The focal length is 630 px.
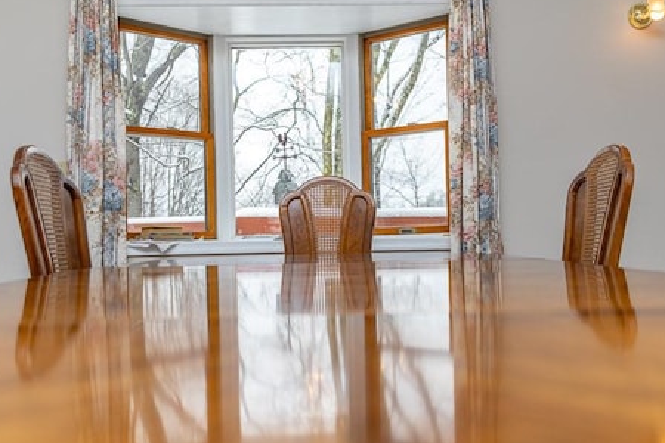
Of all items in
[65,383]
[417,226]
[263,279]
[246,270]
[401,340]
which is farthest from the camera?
[417,226]

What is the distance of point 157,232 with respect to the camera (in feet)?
11.8

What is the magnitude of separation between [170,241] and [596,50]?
2.69m

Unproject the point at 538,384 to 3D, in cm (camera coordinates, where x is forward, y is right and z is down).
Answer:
(21, 7, 5)

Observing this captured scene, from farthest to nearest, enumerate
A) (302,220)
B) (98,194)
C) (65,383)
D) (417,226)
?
(417,226)
(98,194)
(302,220)
(65,383)

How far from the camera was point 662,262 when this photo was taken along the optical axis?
3617 millimetres

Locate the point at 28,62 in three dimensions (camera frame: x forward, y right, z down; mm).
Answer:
(3460, -1676, -876)

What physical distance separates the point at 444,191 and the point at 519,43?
0.96 meters

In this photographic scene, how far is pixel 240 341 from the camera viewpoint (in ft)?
1.05

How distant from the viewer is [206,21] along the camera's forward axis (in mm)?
3730

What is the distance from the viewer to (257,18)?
3703mm

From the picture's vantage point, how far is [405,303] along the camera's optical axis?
0.53 metres

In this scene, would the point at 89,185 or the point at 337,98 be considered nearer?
the point at 89,185

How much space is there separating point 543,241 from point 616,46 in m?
1.22

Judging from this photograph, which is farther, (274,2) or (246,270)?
(274,2)

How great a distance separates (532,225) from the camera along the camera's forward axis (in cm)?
356

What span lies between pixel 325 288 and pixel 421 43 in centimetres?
340

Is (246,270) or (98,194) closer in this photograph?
(246,270)

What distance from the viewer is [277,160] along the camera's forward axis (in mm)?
3991

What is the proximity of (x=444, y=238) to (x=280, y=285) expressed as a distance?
2.96 meters

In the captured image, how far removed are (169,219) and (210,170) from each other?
393mm

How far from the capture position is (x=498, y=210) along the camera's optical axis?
344 centimetres

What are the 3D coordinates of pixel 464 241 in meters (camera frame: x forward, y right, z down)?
(3.39, 0.72, 0.11)
